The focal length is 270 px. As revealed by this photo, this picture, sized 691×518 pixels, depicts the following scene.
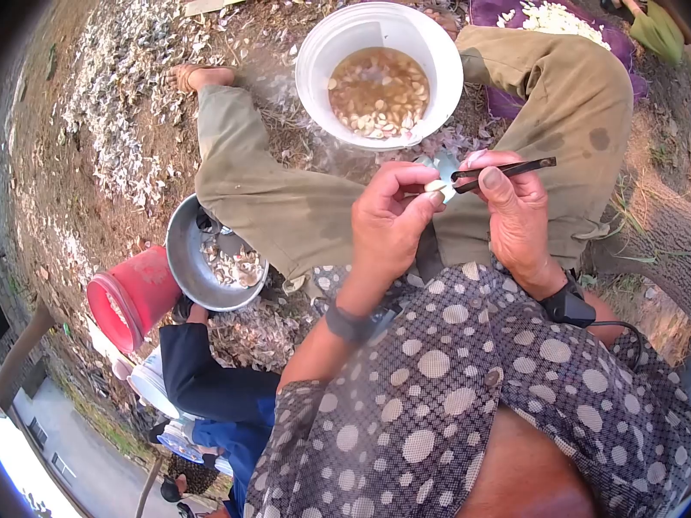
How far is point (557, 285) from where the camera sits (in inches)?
8.84

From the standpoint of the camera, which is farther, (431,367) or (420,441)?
(431,367)

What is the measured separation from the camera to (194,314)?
0.881 metres

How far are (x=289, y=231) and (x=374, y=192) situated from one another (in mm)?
204

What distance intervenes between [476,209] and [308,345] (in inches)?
11.69

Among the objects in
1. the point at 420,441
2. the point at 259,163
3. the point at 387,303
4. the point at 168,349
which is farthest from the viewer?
the point at 168,349

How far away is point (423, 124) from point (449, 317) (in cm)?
43.9

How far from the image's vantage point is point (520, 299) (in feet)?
0.813

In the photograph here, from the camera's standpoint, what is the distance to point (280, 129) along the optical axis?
0.694 m

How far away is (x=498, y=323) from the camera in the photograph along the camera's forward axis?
217 millimetres

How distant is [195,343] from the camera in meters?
0.716

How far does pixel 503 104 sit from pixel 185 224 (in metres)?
1.034

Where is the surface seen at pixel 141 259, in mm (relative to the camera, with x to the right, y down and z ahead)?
(-774, -6, 787)

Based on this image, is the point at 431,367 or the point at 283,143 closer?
the point at 431,367

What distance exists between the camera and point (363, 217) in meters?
0.257

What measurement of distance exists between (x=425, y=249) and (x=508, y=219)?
127 mm

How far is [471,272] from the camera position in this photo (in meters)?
0.249

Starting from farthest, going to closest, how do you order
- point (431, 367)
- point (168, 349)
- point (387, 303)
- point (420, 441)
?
1. point (168, 349)
2. point (387, 303)
3. point (431, 367)
4. point (420, 441)

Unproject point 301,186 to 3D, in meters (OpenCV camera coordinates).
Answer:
(-0.072, -0.117, 0.414)

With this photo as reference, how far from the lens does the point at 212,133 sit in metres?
0.461

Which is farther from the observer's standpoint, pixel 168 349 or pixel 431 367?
pixel 168 349

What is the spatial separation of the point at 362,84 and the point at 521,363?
64.0cm

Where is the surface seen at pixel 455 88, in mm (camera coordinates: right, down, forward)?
(178, -286, 349)
